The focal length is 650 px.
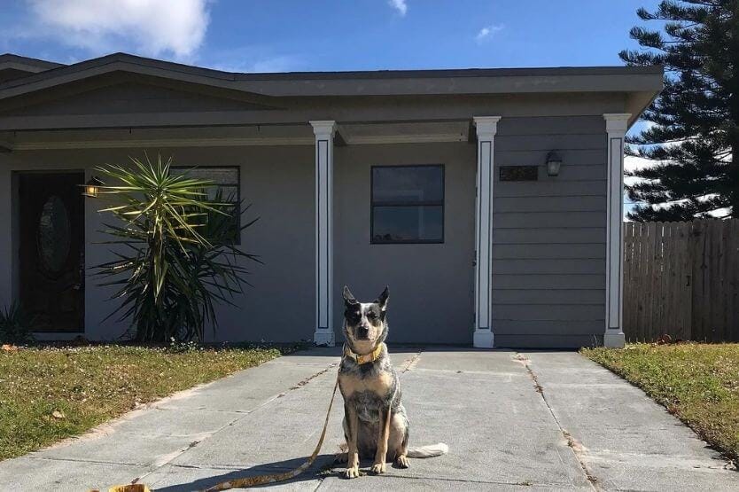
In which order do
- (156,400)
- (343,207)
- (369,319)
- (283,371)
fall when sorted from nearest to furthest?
1. (369,319)
2. (156,400)
3. (283,371)
4. (343,207)

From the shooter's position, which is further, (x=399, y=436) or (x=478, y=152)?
(x=478, y=152)

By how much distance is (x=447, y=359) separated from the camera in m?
7.64

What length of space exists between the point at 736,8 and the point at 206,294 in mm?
16100

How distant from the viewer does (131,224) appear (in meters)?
8.84

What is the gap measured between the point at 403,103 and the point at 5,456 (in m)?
6.31

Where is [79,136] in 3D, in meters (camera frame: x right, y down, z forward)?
(-4.52, -1.70, 10.18)

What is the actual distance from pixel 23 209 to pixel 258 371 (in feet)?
20.7

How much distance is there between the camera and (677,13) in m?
18.5

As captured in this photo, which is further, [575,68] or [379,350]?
[575,68]

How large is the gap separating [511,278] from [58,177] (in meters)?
7.47

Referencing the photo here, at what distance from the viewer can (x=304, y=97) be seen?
8664mm

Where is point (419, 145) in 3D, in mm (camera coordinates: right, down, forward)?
(772, -1543, 10062)

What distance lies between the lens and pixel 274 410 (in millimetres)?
5086

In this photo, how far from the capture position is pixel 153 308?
27.0 feet

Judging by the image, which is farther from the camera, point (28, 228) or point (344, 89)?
point (28, 228)

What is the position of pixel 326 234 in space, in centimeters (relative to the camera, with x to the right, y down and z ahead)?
(-58, -16, 883)

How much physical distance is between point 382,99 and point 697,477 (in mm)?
6247

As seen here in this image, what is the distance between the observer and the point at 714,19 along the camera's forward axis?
1770cm

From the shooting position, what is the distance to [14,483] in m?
3.43

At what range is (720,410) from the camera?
4.80m

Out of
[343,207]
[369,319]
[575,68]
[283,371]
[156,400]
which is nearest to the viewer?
[369,319]

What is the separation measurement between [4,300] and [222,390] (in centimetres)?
650
